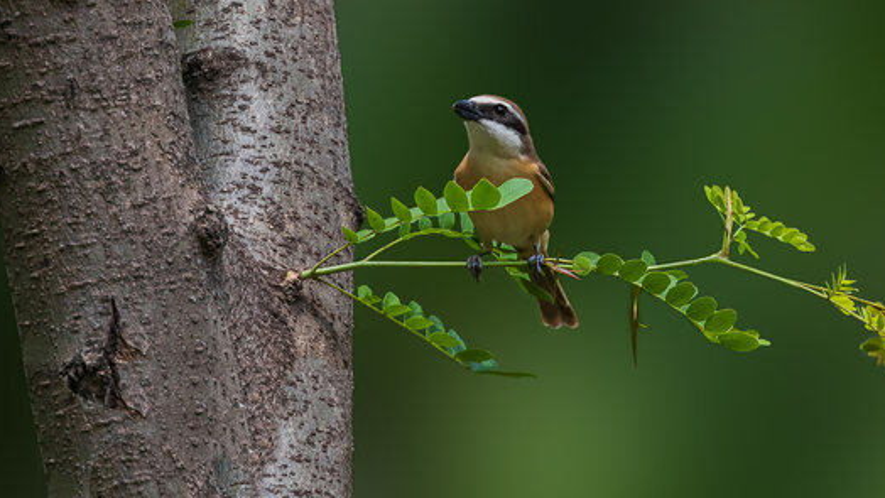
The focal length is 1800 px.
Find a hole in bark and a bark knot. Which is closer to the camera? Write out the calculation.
Hole in bark: at (102, 367), depth ≈ 98.1 cm
Bark knot: at (211, 68), depth ≈ 121.5 cm
Compare the depths: 98.1 < 121.5
Answer: hole in bark
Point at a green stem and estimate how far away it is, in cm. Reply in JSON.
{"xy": [566, 265], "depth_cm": 126.9}
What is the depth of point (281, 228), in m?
1.18
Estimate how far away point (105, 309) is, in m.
0.98
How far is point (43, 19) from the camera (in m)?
0.98
